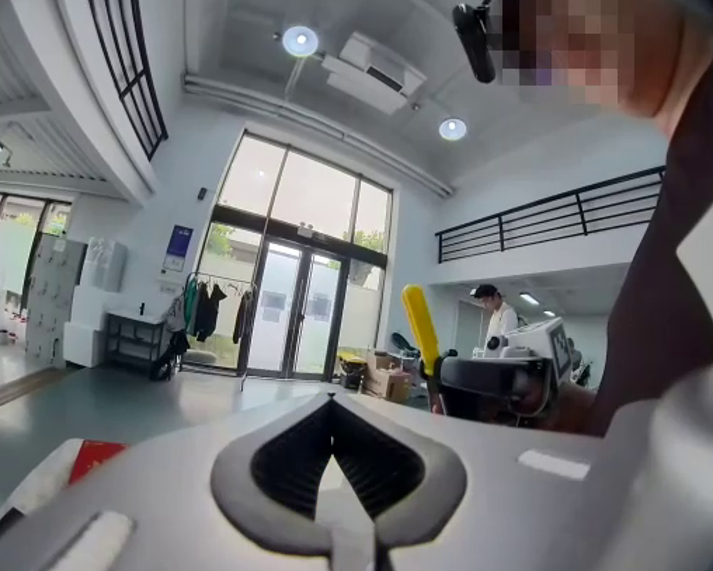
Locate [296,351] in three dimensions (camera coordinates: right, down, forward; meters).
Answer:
(-1.028, 1.162, 3.497)

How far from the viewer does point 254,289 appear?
312.9 centimetres

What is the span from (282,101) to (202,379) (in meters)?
4.75

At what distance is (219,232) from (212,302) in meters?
1.22

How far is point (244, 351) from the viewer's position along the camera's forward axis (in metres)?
3.00

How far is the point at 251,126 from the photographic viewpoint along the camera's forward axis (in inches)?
124.71

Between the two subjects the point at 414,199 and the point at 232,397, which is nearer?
the point at 232,397

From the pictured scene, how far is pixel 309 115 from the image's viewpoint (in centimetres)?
318.7

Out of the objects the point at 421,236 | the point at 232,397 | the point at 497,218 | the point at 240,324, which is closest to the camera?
the point at 232,397

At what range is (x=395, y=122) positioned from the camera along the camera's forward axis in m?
4.09

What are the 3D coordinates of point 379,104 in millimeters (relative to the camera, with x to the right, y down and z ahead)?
(516, -3325, 3240)

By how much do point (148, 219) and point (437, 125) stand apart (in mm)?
5732

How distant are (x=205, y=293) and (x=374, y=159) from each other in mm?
4196

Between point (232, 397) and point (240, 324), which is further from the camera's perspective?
point (240, 324)

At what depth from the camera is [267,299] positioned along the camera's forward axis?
333.7 cm

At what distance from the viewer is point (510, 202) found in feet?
11.92

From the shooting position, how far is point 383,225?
15.406 ft
